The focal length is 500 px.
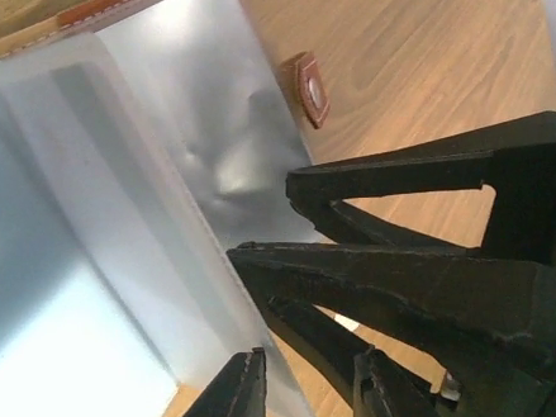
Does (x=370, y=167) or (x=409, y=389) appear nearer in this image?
(x=409, y=389)

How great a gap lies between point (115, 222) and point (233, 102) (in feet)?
0.189

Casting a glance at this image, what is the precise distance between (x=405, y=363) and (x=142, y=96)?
0.187 metres

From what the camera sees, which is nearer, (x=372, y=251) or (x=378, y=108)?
(x=372, y=251)

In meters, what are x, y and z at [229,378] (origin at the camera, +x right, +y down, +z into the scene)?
(-0.008, 0.027, 0.080)

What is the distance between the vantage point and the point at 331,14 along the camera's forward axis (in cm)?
19.8

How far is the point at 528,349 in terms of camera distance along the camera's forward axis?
7.2 cm

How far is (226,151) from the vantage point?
0.155m

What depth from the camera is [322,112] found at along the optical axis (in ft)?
0.543

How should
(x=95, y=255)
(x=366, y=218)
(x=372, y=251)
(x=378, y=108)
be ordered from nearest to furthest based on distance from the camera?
(x=372, y=251), (x=95, y=255), (x=366, y=218), (x=378, y=108)

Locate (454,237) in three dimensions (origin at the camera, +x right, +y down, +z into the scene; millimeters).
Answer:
(103, 17, 284)

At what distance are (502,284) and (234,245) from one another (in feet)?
0.303

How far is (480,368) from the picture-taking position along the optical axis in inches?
3.12

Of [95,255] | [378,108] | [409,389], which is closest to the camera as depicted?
[409,389]

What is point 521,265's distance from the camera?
8.6cm

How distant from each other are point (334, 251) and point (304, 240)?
68 millimetres

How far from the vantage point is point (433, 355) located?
87 mm

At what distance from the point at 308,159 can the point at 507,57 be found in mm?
233

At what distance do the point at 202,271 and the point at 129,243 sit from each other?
21 mm

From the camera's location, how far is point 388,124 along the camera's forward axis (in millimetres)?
230

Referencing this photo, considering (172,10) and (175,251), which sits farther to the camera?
(172,10)

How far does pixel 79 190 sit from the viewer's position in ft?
0.383

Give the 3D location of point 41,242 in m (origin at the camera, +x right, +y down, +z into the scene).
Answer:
(-0.057, 0.008, 0.122)
